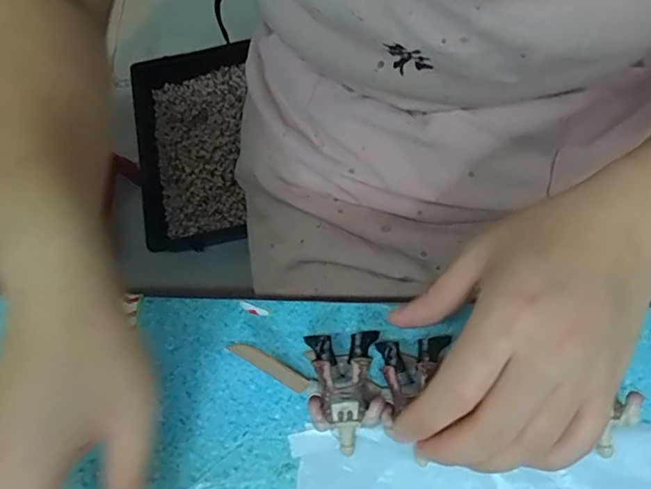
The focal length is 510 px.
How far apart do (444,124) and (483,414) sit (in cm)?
22.1

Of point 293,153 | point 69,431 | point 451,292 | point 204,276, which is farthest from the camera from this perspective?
point 204,276

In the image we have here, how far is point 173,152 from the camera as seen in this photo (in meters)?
1.112

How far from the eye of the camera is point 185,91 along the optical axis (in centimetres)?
117.4

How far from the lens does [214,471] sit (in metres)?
0.260

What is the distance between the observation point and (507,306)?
202mm

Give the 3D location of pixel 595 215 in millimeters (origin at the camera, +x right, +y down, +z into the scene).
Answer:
(118, -13, 221)

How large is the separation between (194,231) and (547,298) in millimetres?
929

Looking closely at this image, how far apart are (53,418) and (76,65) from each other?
0.208m

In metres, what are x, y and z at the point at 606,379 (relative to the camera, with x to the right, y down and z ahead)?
(0.115, 0.055, 0.207)

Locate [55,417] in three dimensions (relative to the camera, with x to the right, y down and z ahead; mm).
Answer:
(-97, 62, 182)

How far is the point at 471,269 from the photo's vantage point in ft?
0.783

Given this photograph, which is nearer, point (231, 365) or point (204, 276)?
point (231, 365)

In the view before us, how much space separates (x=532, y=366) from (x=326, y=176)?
253 mm

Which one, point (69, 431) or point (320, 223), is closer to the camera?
point (69, 431)

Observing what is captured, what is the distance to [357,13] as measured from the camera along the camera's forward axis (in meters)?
0.260

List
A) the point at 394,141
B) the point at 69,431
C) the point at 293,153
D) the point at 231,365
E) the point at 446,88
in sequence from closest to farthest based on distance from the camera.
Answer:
the point at 69,431 < the point at 231,365 < the point at 446,88 < the point at 394,141 < the point at 293,153

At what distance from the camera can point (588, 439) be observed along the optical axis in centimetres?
20.9

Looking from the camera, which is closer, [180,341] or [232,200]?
[180,341]

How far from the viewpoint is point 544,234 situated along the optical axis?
0.220 meters

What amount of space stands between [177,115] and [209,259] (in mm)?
356

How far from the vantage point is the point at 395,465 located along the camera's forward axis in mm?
257

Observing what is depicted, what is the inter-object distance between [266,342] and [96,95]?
0.180 meters
